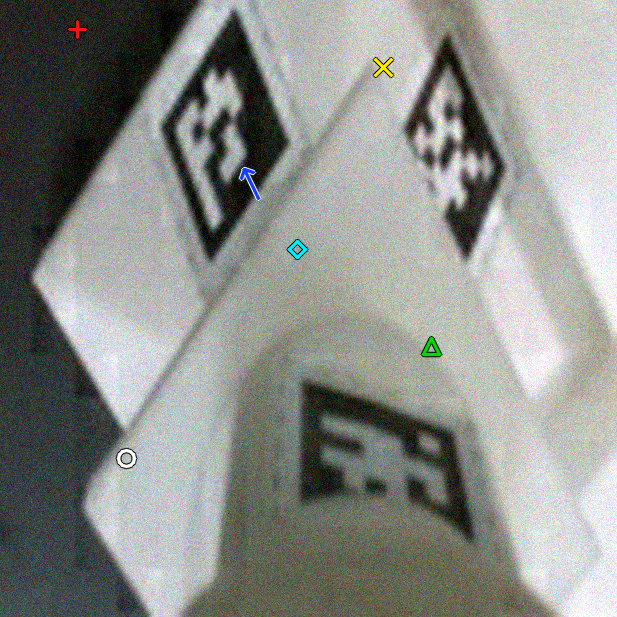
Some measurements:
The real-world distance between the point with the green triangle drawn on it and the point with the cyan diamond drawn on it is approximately 2.1 cm.
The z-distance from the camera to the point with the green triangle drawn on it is 12.4 cm.
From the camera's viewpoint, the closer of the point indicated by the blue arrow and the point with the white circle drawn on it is the point with the white circle drawn on it.
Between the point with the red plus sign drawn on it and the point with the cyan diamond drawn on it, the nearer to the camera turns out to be the point with the cyan diamond drawn on it.
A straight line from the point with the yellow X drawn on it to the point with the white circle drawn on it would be 6.9 cm long.
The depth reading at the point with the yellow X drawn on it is 16.2 cm.
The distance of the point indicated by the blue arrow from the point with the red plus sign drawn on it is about 4.0 cm.
